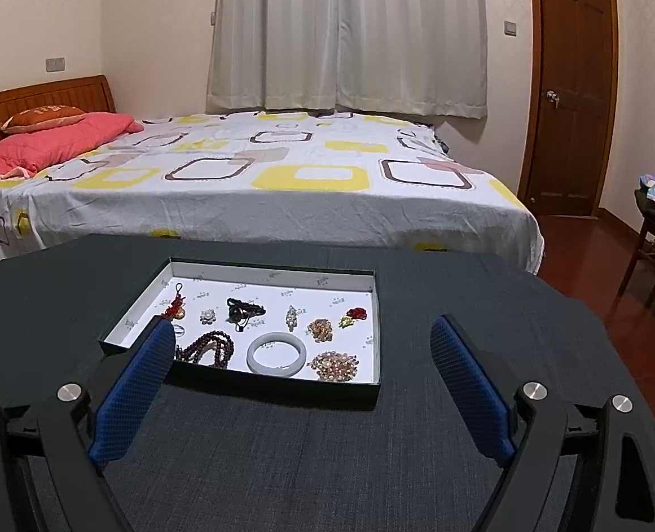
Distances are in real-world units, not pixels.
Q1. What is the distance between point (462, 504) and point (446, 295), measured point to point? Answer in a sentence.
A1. The distance of point (462, 504) from point (446, 295) is about 337 mm.

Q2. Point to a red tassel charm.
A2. (175, 307)

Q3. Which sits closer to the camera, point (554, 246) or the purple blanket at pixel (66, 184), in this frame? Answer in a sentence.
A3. I'd need a view that shows the purple blanket, and this one doesn't.

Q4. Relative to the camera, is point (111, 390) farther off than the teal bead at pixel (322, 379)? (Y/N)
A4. I can't tell, because I don't see any teal bead.

